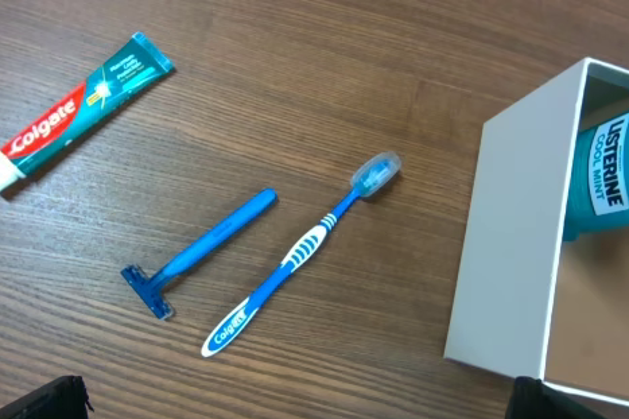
With the gripper at the image centre, which of its sides is more likely to bump the teal toothpaste tube, left or right?
left
Seen from the wrist camera, if a straight sideways move brings the gripper against the teal toothpaste tube, which side of the teal toothpaste tube, left or right, gets touched?
right
